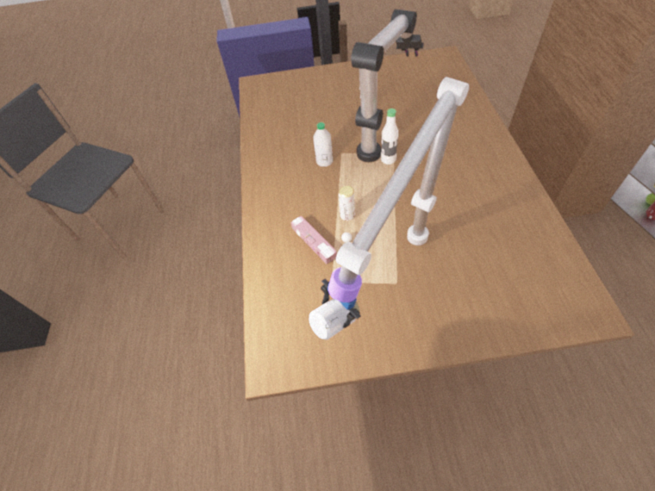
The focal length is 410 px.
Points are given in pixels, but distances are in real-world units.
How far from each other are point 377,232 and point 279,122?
3.707 feet

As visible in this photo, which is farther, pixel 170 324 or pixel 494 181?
pixel 170 324

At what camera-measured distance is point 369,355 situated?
1.20 meters

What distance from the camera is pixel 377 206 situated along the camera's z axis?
2.983ft

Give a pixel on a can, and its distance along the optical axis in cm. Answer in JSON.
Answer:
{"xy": [346, 202], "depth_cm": 140.4}

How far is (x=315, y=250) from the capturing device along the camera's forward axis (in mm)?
1398

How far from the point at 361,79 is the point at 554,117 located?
1318 mm

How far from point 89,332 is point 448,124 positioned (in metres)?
2.10

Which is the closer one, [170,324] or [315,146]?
[315,146]

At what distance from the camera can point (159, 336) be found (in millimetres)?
2149

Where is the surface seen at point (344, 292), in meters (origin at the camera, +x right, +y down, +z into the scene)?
(0.038, 0.106, 0.925)

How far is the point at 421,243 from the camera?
139.4cm

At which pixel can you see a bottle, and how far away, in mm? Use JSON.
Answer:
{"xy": [322, 146], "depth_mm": 1572}

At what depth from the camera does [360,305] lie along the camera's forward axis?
4.234 feet

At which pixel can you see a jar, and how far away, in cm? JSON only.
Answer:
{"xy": [329, 319], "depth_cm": 100.2}

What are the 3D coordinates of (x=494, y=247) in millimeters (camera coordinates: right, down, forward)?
(563, 7, 1377)

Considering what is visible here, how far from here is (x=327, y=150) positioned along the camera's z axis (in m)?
1.59

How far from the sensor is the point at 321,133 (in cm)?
154.2

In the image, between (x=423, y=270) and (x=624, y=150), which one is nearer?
(x=423, y=270)

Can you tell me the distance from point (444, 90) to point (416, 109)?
2.851 ft
